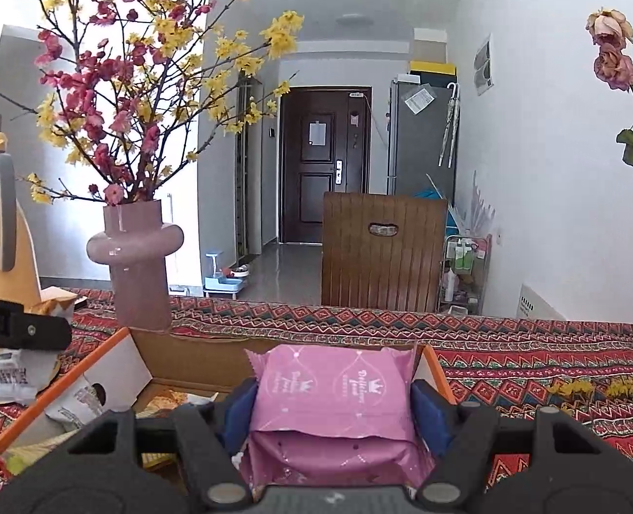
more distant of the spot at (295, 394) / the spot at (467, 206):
the spot at (467, 206)
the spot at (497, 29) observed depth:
155 centimeters
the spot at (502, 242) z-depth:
164 centimeters
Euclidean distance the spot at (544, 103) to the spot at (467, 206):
126 centimeters
